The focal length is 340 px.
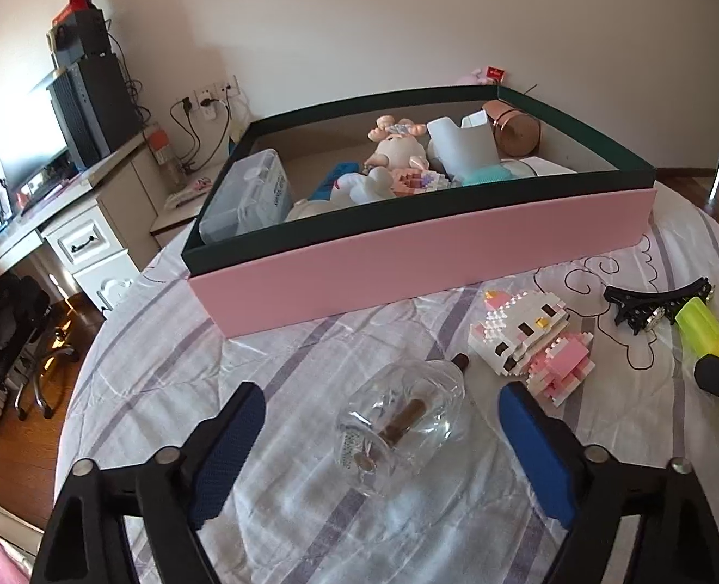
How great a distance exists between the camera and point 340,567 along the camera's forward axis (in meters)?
0.087

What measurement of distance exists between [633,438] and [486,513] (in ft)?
0.235

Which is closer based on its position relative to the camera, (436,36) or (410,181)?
(410,181)

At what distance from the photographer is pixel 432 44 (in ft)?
3.321

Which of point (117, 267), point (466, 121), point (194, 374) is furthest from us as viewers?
point (117, 267)

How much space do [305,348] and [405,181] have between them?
4.92 inches

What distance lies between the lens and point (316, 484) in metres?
0.112

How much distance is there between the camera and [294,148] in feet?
1.069

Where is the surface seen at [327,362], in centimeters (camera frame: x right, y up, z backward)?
(-1.5, -3.3, -15.4)

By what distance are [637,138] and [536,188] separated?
2.154 m

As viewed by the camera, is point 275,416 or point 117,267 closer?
point 275,416

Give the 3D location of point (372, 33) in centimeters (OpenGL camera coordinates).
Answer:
(3.0, 95.2, -96.7)

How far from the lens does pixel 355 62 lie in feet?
3.413

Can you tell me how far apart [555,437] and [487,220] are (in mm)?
106

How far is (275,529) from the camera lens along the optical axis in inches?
3.94

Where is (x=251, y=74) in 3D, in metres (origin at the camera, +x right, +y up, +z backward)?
(-0.413, 0.801, -1.008)

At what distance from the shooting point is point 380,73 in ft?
3.547

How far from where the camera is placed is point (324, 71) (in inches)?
41.23

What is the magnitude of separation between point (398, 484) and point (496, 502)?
0.120 ft

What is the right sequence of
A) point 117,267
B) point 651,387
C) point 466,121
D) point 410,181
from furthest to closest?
point 117,267, point 466,121, point 410,181, point 651,387

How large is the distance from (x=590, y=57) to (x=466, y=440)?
183.4cm

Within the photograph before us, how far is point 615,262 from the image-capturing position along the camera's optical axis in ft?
0.534

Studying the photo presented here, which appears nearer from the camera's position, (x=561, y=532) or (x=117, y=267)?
(x=561, y=532)
